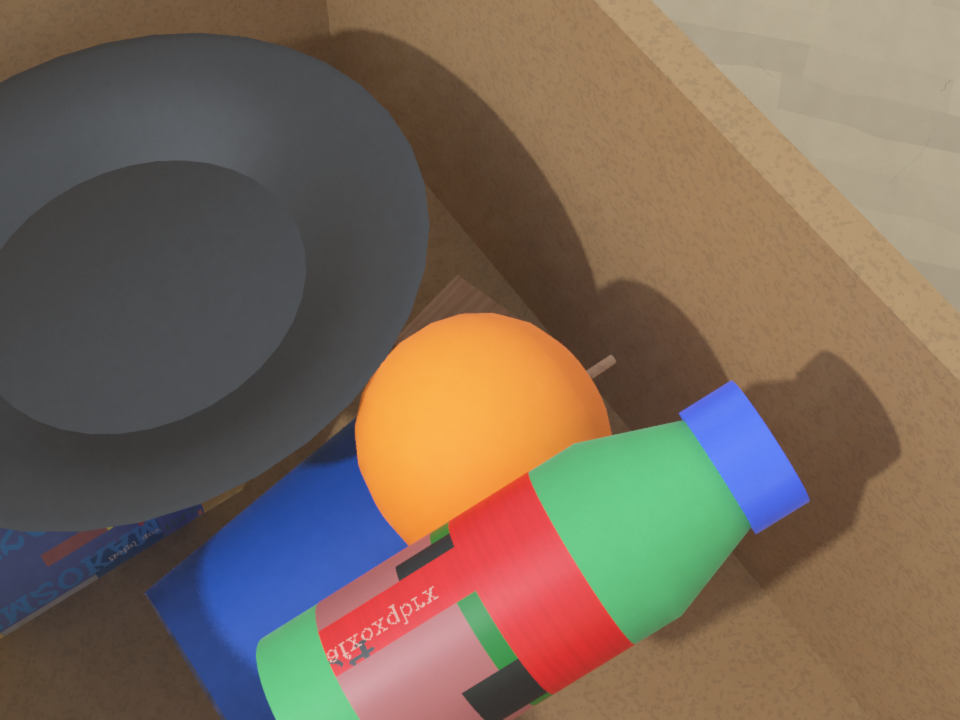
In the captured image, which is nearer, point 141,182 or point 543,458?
point 543,458

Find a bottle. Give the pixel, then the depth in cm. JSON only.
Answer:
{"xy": [538, 576], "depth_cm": 29.3}

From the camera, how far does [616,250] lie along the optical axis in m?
0.42

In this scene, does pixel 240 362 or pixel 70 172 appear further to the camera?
pixel 70 172

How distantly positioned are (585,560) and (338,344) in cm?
10.1

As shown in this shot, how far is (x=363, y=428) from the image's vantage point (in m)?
0.34

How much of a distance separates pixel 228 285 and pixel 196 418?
0.04 m

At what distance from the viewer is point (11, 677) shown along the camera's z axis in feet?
1.46

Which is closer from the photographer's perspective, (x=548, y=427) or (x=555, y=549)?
(x=555, y=549)

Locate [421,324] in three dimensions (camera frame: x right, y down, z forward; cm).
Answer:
(-1.9, -1.1, 46.7)

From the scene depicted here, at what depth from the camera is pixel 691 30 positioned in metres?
0.57

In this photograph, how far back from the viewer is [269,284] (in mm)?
388

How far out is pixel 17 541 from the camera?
41.1 cm

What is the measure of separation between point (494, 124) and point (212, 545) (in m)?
0.15

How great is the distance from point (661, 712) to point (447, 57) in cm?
20.9

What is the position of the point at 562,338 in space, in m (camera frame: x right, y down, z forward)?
(0.028, -0.007, 0.496)

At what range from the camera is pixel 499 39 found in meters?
0.41

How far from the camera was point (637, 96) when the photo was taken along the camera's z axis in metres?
0.36
